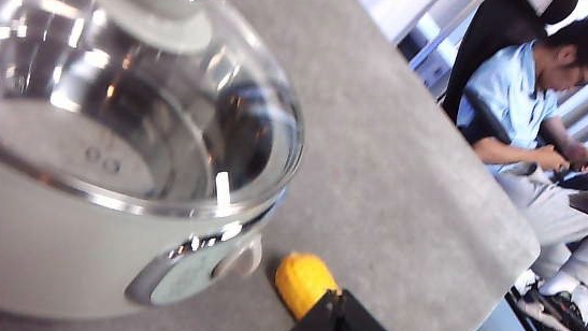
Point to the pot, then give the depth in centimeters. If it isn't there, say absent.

(60,261), 23.4 cm

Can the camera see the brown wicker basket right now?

no

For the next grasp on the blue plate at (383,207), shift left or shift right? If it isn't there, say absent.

absent

